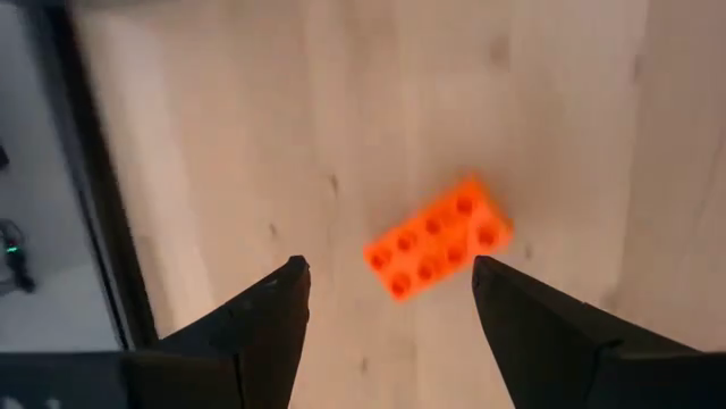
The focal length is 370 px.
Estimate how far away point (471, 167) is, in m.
0.17
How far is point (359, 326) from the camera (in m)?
0.22
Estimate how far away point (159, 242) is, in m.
0.26
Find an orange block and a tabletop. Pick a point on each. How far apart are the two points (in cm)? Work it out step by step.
Orange block: pixel (438, 236), depth ≈ 16.0 cm
Tabletop: pixel (227, 135), depth ≈ 21.1 cm
Offset across the image ≈ 12.4 cm
Depth offset = 21.1 - 16.0 = 5.1 cm
Distance = √(offset across the image² + depth offset²) = √(12.4² + 5.1²) = 13.4 cm
